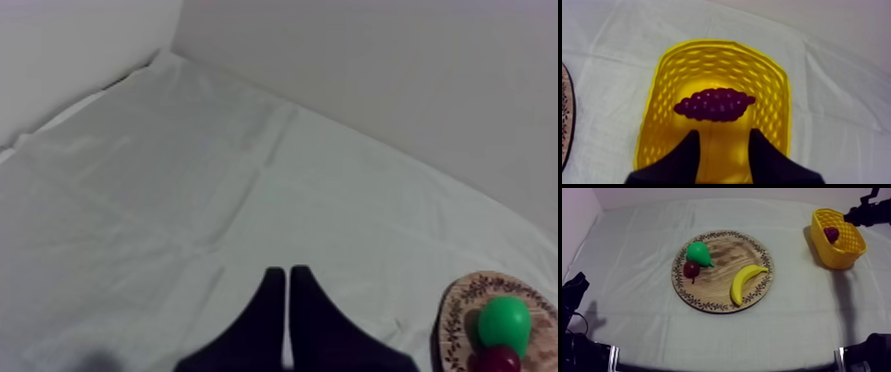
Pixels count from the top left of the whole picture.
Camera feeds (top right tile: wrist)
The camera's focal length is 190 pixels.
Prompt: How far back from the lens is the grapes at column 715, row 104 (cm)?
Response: 27.2

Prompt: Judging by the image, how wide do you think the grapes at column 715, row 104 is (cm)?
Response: 4.8

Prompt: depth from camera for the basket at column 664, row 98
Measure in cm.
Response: 25.5

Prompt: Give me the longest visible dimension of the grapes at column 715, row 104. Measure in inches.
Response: 4.4

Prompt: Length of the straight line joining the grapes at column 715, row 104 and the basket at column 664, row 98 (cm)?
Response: 7.2

